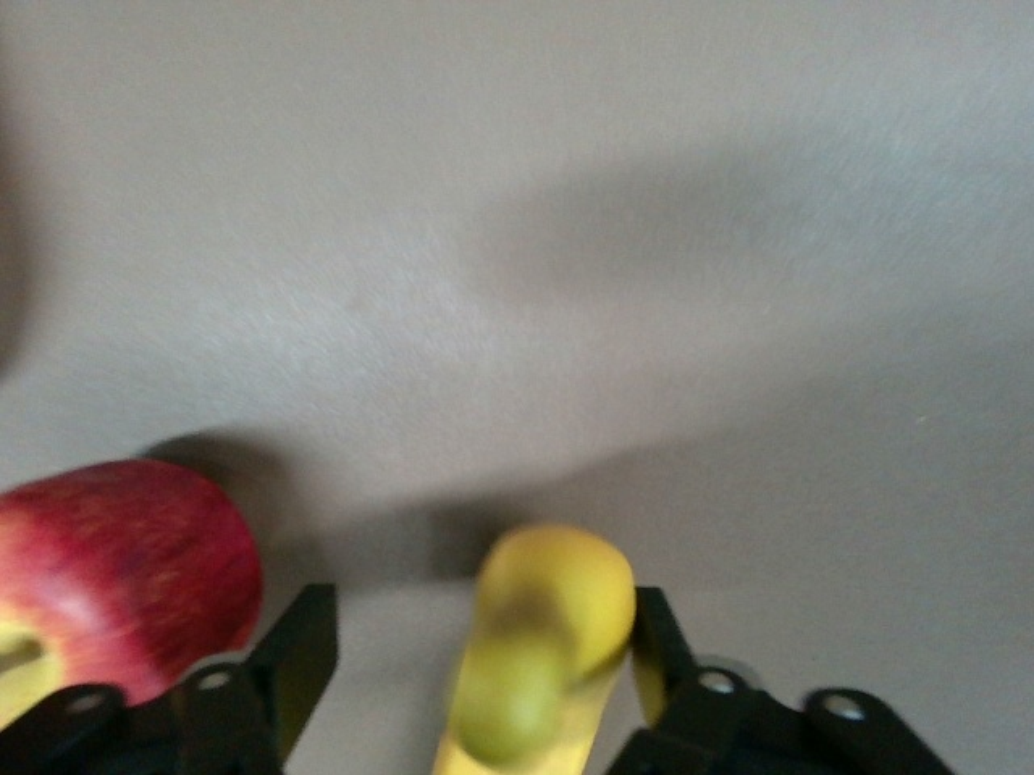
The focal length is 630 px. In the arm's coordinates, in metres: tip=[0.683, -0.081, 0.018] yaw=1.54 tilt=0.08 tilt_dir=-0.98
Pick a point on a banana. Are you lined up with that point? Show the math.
Banana: pixel (533, 646)
Spot straight below the gripper: (482, 631)
Error right in the picture: about 0.016 m
Error up in the picture: about 0.014 m, ignoring height (the point only appears below the landing spot because of the viewpoint)
Picture right, in the arm's axes = (cos(yaw), sin(yaw)) = (cos(1.54), sin(1.54)) = (0.031, 1.000)
Picture up, in the arm's axes = (-sin(yaw), cos(yaw)) = (-1.000, 0.031)
Move = error right * picture right + error up * picture up = 0.016 * (0.031, 1.000) + 0.014 * (-1.000, 0.031) = (-0.014, 0.016) m
Target = tip + move = (0.683, -0.081) + (-0.014, 0.016) = (0.669, -0.065) m
Distance to move = sqrt((-0.014)^2 + 0.016^2) = 0.021 m
Lined up (within 0.02 m)? 0.021 >= 0.02, so no
